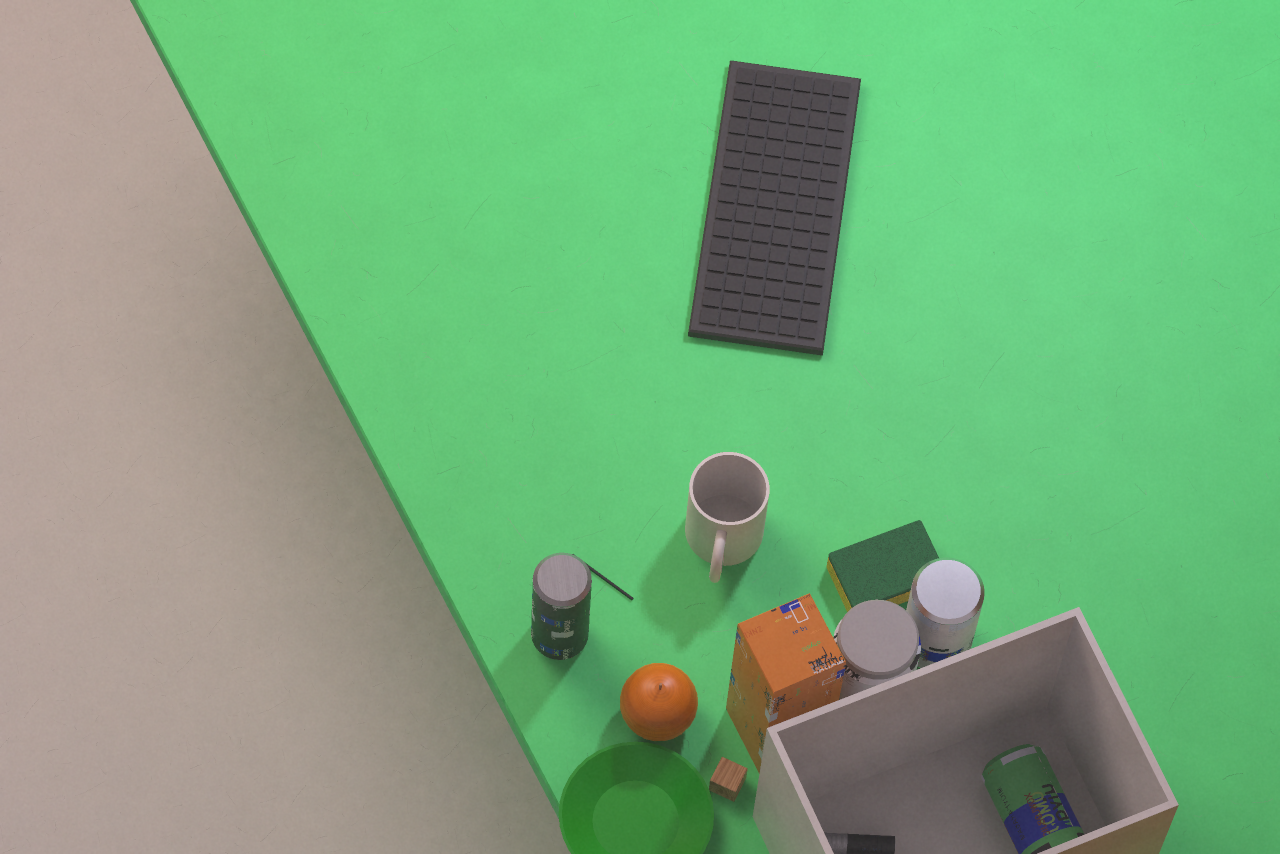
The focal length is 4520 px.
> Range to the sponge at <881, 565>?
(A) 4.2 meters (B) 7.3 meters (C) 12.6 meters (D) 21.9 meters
A
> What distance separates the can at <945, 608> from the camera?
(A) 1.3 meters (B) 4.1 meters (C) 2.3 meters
B
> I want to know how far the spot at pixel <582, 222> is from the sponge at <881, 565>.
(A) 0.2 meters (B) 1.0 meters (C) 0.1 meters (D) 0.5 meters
D
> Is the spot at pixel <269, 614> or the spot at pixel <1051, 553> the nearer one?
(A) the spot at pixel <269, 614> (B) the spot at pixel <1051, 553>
B
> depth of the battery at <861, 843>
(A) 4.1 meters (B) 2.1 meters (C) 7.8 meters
A
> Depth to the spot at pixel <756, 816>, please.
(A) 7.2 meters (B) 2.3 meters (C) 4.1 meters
C
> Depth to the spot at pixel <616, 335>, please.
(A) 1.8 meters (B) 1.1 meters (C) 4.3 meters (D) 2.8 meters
C
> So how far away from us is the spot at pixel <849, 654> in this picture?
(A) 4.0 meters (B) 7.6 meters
A
